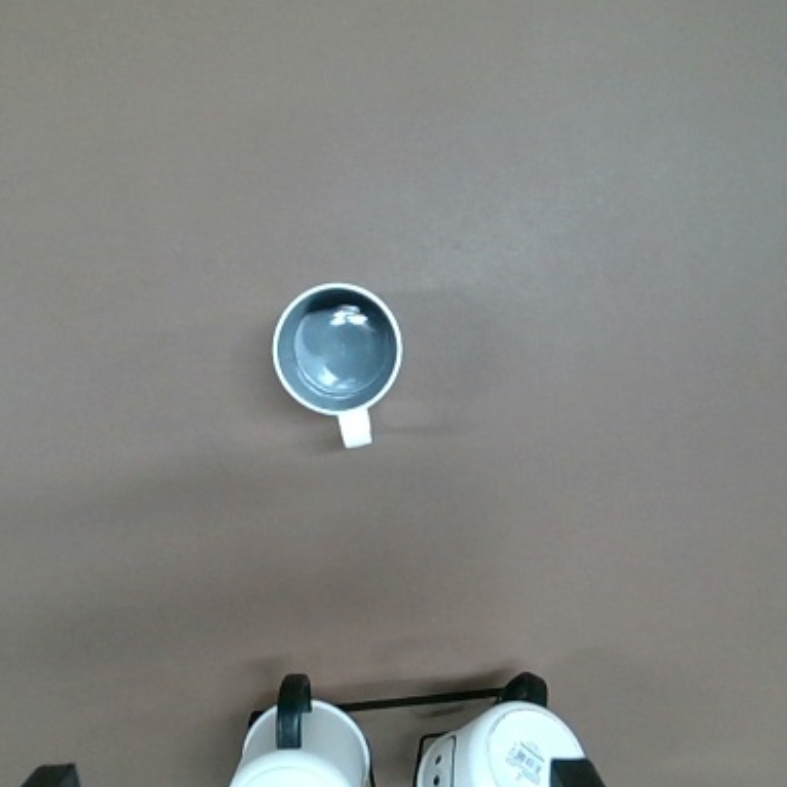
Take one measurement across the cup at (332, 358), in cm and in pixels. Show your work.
True size ≈ 8.7 cm
Opposite edges: (275, 336), (391, 382)
Size in the image = √((391 − 275)² + (382 − 336)²) = 125 px
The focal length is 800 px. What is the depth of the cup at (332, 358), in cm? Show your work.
Depth = focal length × true size ÷ size in the image = 800 × 8.7 ÷ 125 = 55.7 cm
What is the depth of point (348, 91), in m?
0.566
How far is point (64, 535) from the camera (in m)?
0.635
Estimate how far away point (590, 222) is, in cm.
58.0
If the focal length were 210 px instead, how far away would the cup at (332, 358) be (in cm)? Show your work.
Depth = focal length × true size ÷ size in the image = 210 × 8.7 ÷ 125 = 14.6 cm
